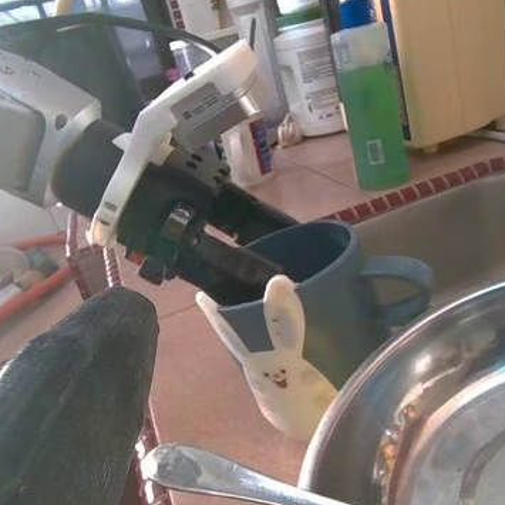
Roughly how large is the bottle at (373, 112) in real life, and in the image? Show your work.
True size ≈ 19.7 cm
Edges: (351, 0), (388, 186)
Size in pixels = √((388 - 351)² + (186 - 0)²) = 190 px
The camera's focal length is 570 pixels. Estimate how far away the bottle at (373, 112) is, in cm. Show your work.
Depth = focal length × true size / size in pixels = 570 × 19.7 / 190 = 59.1 cm
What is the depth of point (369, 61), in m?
0.596
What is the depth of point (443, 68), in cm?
66.8
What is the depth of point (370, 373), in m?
0.210
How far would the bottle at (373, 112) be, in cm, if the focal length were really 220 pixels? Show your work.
Depth = focal length × true size / size in pixels = 220 × 19.7 / 190 = 22.8 cm
